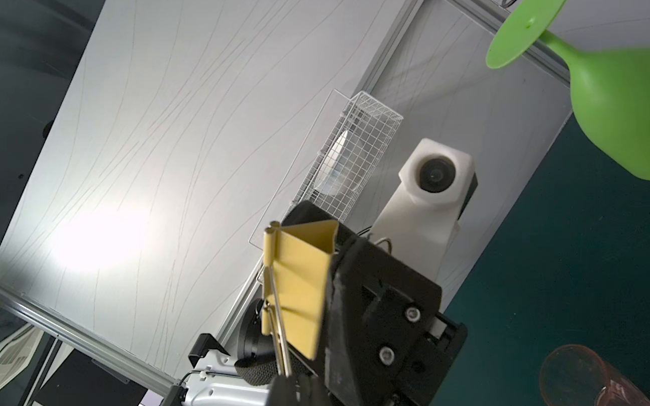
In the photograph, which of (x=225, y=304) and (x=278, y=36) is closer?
(x=278, y=36)

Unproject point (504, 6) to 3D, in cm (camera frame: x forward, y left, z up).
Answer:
(65.2, -31.9, 33.2)

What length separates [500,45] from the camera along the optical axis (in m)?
0.302

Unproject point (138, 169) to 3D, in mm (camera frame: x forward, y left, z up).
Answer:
(674, 394, 65)

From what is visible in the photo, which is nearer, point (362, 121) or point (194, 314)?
point (362, 121)

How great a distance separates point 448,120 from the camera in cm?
72.3

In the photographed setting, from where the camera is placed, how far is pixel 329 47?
67.6 cm

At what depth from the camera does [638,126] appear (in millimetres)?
284

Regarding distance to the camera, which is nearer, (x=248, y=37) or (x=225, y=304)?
(x=248, y=37)

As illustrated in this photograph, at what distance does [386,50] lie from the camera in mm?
682

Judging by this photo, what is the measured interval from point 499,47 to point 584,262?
15.12 inches

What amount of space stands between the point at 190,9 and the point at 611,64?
0.655 m

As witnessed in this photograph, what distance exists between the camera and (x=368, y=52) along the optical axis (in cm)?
68.2

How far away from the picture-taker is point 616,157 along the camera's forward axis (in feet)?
0.999

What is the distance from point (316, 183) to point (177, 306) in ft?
1.313

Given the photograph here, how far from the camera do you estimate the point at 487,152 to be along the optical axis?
0.737m

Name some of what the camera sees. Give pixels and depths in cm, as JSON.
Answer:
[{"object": "pink translucent cup", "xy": [597, 393], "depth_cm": 36.3}]

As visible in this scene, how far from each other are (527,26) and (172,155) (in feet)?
2.032
